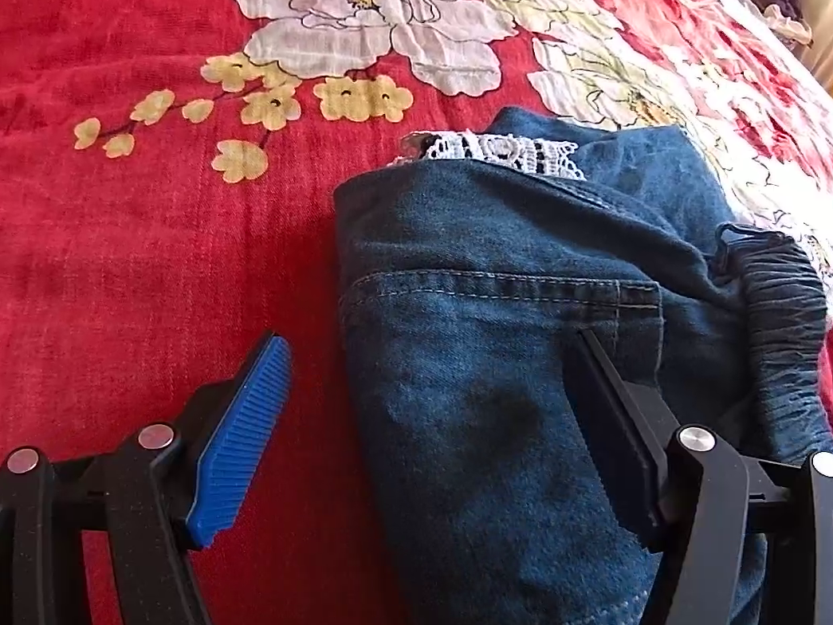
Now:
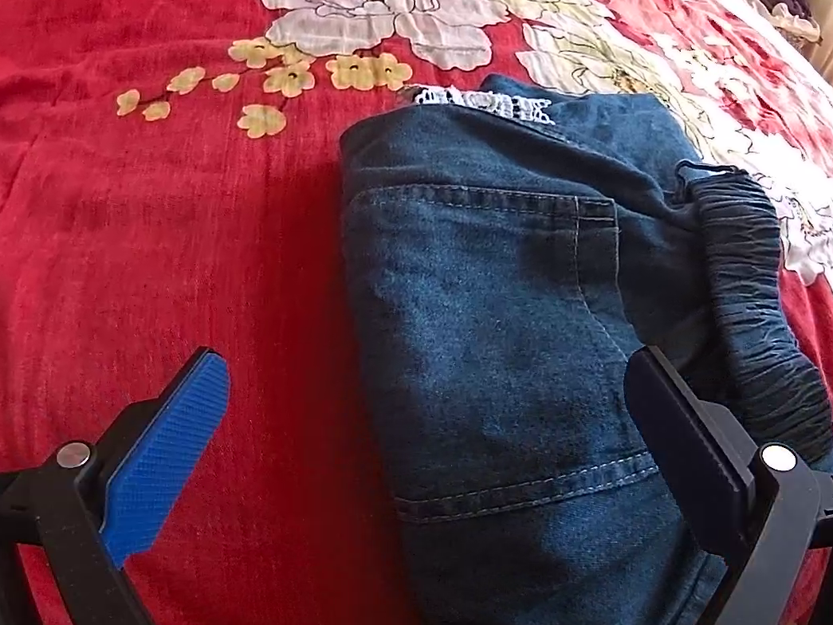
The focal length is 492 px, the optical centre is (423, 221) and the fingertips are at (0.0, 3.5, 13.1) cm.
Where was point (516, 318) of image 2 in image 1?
[551, 435]
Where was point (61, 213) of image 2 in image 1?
[14, 276]
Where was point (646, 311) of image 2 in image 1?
[686, 406]
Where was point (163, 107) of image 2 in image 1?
[126, 141]
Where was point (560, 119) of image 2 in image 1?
[586, 165]
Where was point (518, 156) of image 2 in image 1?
[548, 225]
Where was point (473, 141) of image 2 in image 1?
[497, 208]
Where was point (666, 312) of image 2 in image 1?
[706, 406]
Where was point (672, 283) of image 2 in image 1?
[715, 375]
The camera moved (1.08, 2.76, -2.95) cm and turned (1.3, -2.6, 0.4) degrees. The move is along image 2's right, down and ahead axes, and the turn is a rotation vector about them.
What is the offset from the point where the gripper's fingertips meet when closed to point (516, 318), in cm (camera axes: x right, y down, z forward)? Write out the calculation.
Match in image 1: (551, 435)
Lens distortion: too large to triangulate
Depth ≈ 13.9 cm
Right of the camera = (x − centre x) × depth / focal length = (516 − 423) × 13.9 / 492 = 2.6 cm
Down from the camera = (y − centre y) × depth / focal length = (318 − 221) × 13.9 / 492 = 2.7 cm
Offset = (right, down, depth) − fingertips = (2.6, 2.7, 13.9) − (0.0, 3.5, 13.1) = (2.6, -0.8, 0.8) cm
Between the fingers? maybe
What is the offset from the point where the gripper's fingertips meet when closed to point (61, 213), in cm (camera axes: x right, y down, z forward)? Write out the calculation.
Match in image 1: (14, 276)
Lens distortion: too large to triangulate
Depth ≈ 16.7 cm
Right of the camera ≈ -15.3 cm
Down from the camera ≈ -0.3 cm
Offset = (right, down, depth) − fingertips = (-15.3, -0.3, 16.7) − (0.0, 3.5, 13.1) = (-15.3, -3.8, 3.6) cm
Between the fingers? no
